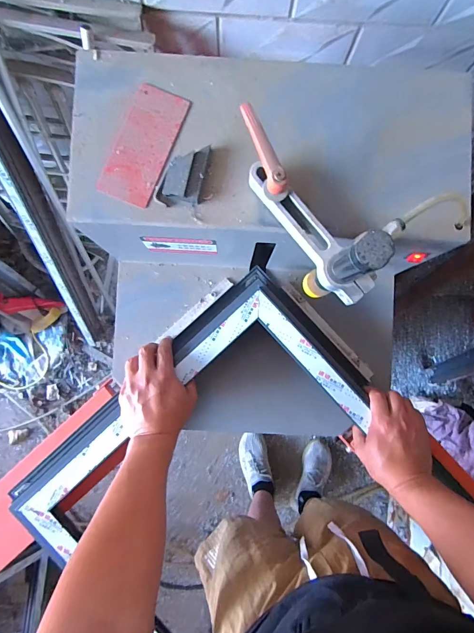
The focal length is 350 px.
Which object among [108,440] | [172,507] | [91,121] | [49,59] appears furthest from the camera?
[172,507]

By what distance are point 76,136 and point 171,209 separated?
0.148m

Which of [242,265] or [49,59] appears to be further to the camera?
[49,59]

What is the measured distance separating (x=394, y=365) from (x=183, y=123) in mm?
1299

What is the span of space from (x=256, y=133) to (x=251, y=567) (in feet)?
2.389

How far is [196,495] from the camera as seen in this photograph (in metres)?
1.368

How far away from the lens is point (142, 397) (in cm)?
51.7

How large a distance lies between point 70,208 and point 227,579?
698mm

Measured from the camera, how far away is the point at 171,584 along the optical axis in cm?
133.8

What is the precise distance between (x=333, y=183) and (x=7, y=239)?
1.456 m

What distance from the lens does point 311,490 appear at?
1.275 m

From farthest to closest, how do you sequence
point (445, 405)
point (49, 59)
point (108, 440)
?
point (445, 405) → point (49, 59) → point (108, 440)

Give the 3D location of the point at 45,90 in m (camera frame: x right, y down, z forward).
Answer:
(-0.419, -0.493, 0.787)

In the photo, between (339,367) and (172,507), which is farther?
(172,507)

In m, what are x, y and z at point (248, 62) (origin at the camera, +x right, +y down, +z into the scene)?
(0.015, -0.325, 0.464)

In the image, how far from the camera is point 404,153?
0.452 m

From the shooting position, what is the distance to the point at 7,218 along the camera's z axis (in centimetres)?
119.0

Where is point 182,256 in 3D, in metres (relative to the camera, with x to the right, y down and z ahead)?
(-0.099, -0.107, 0.641)

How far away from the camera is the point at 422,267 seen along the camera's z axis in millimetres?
1001

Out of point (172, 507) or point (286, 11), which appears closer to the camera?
point (286, 11)

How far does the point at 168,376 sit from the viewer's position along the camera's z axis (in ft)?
1.737

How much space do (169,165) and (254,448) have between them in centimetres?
114.1

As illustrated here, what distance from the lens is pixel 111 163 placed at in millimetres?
438
